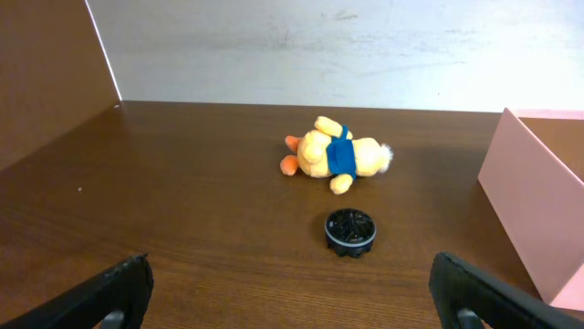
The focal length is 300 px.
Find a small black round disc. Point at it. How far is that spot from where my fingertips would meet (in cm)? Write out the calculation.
Where the fingertips would meet: at (290, 270), depth ≈ 9.5 cm
Small black round disc: at (351, 231), depth ≈ 30.1 cm
Ahead = object depth − fingertip depth = 30.1 − 9.5 = 20.6 cm
Right of the fingertips ≈ 6.0 cm
Down from the fingertips ≈ 3.4 cm
Total distance = √(ahead² + right² + down²) = √(20.6² + 6.0² + 3.4²) = 21.7 cm
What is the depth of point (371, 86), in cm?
57.2
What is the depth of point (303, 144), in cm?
38.5
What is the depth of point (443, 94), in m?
0.558
